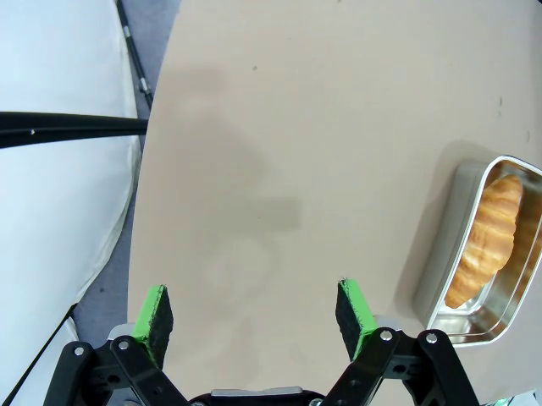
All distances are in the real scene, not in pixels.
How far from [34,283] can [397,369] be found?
1040 millimetres

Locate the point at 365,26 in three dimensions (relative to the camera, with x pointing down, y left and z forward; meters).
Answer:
(-0.154, -0.081, 0.222)

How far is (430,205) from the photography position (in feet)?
0.864

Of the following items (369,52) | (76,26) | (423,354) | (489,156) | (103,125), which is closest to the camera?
(423,354)

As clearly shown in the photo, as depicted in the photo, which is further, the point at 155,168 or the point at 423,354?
the point at 155,168

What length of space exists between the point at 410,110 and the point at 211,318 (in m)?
0.269

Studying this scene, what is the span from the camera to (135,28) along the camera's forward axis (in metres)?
1.006

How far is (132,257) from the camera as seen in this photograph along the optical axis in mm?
267

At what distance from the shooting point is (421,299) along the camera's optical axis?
27.4 centimetres

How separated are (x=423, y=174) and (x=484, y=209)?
7.0 centimetres

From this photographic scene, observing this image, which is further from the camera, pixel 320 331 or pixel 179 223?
pixel 320 331

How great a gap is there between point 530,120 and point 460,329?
0.846ft

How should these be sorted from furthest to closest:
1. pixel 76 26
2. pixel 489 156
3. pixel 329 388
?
pixel 76 26
pixel 329 388
pixel 489 156

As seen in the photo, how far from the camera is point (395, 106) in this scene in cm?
24.0

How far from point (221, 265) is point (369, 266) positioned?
5.43 inches

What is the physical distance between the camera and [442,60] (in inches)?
9.03

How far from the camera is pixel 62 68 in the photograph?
63.7 centimetres

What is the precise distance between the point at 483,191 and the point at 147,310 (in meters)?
0.293

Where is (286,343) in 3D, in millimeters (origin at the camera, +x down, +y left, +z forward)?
(141, -16, 296)

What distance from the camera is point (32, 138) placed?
350 mm

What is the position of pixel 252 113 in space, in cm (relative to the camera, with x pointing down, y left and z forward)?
(-7.5, 1.4, 23.9)

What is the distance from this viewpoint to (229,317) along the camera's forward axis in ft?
0.937

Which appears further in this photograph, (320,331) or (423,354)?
(320,331)
